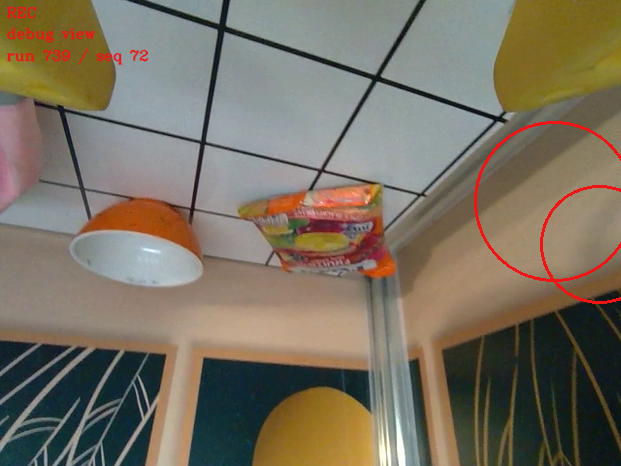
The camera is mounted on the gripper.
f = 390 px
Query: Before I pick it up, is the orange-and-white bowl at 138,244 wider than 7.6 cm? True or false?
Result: true
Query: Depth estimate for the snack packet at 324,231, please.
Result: about 35.7 cm
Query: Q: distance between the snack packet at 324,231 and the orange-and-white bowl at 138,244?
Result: about 19.1 cm
